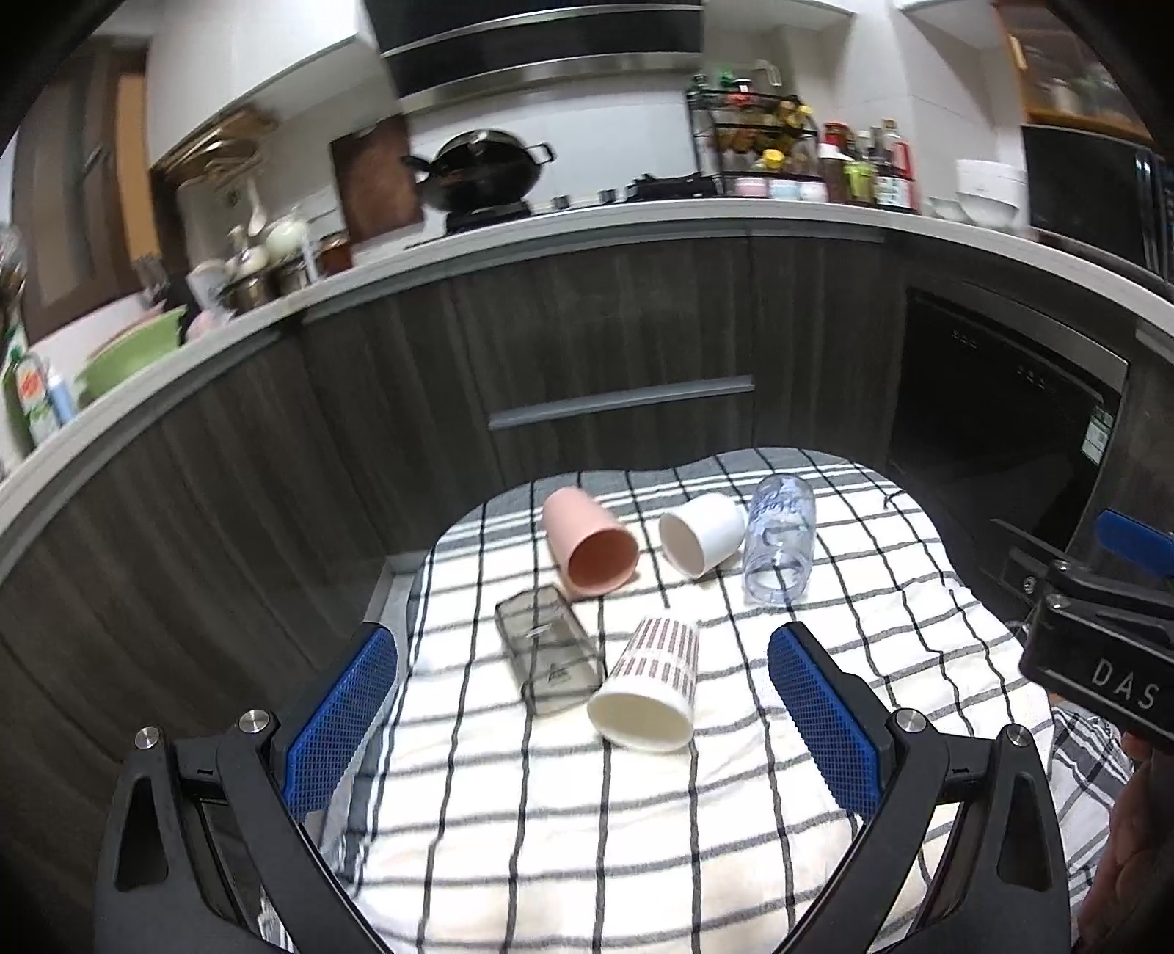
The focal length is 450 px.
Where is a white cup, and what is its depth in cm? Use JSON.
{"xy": [698, 533], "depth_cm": 39.1}
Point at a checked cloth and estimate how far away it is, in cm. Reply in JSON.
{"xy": [734, 807], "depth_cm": 23.9}
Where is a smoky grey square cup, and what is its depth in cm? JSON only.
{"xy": [547, 649], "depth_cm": 32.4}
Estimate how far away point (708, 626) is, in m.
0.378
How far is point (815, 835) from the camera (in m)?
0.205
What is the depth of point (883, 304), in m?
0.811
